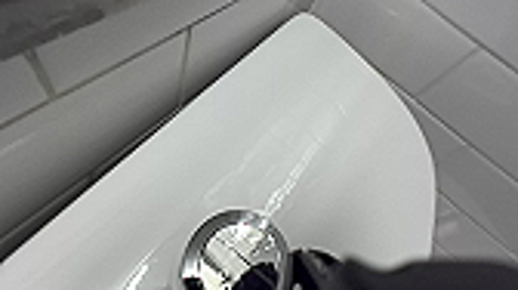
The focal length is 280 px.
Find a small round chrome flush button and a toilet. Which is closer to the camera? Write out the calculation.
Small round chrome flush button: pixel (235, 254), depth ≈ 14.2 cm
Toilet: pixel (294, 146), depth ≈ 18.7 cm
Depths: 14.2 < 18.7
Answer: small round chrome flush button
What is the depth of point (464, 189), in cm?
33.2
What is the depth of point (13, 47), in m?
0.085
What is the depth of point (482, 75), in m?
0.254
